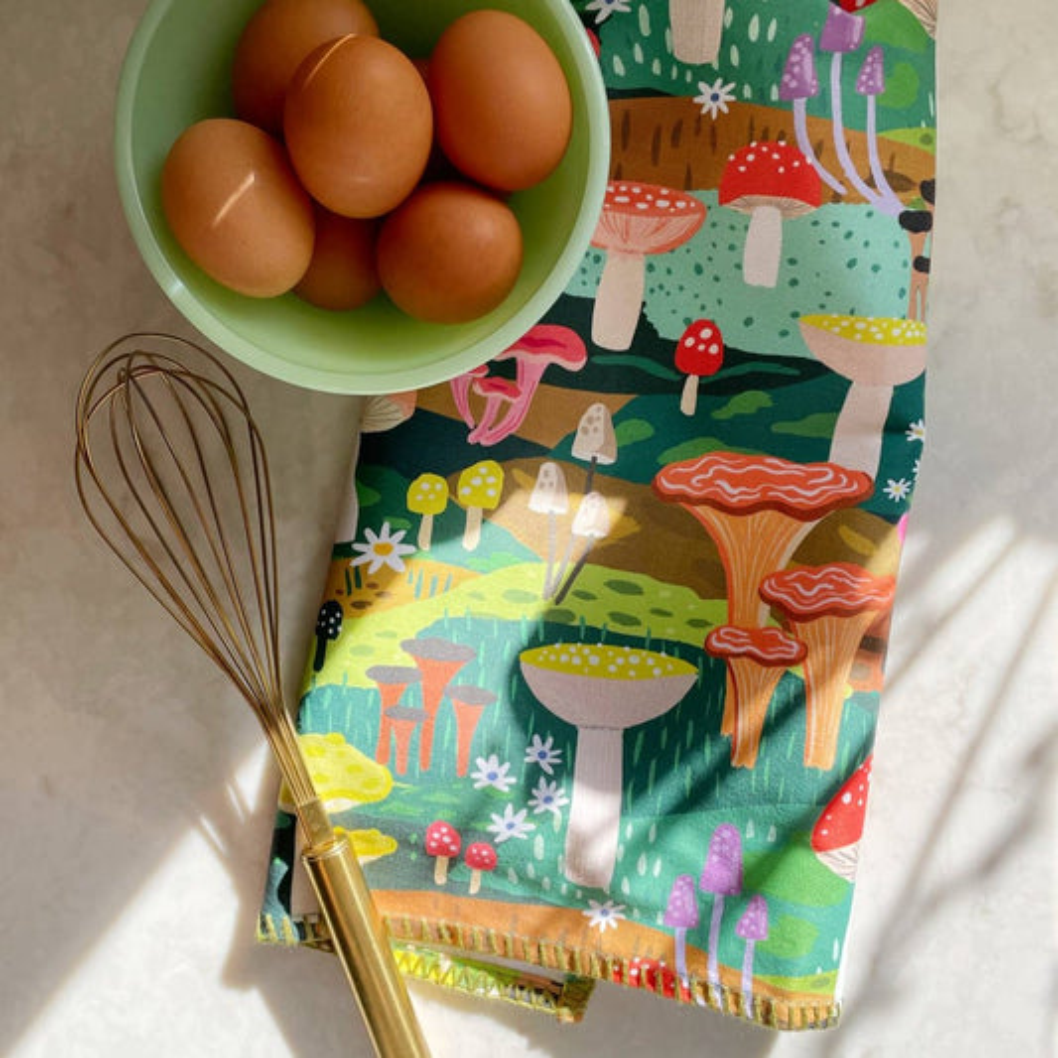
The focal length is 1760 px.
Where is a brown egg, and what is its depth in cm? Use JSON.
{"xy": [358, 126], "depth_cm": 53.7}
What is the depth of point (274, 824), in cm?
66.6
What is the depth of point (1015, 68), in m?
0.696
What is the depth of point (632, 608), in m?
0.646
